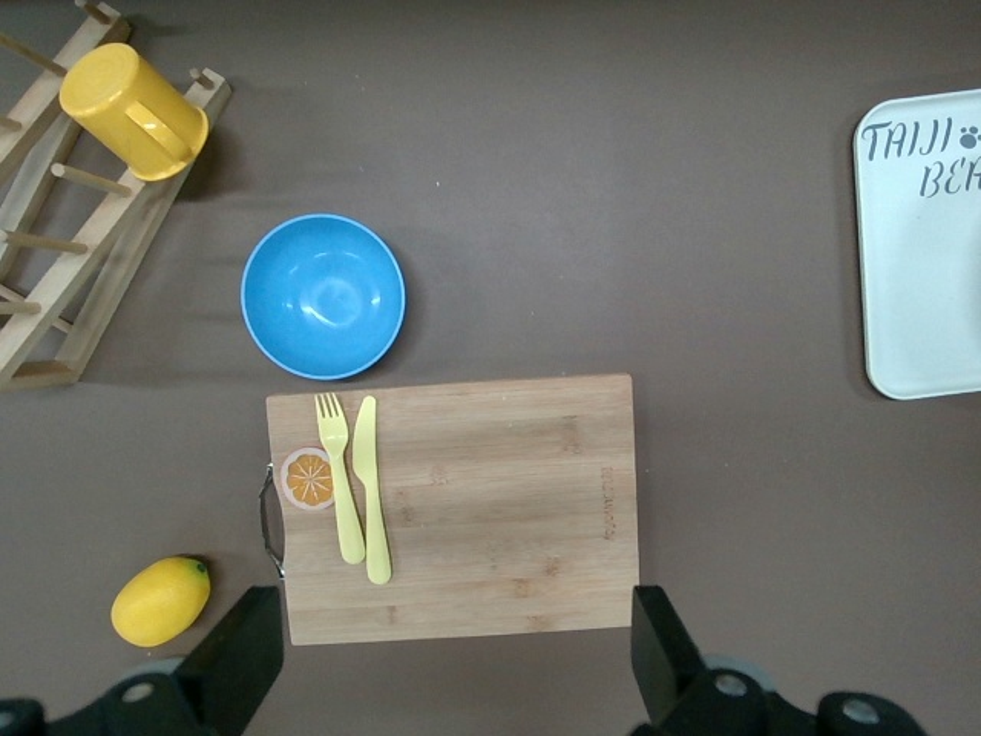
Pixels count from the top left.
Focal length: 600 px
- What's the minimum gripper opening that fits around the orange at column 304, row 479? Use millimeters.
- 47 millimeters
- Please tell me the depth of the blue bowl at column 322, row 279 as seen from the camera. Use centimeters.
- 52.1 centimeters
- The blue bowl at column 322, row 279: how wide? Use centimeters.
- 13.3 centimeters
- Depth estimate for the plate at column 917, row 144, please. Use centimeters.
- 52.4 centimeters
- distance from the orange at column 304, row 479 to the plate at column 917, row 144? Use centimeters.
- 62.5 centimeters
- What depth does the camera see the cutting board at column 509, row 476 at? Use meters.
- 0.539 meters
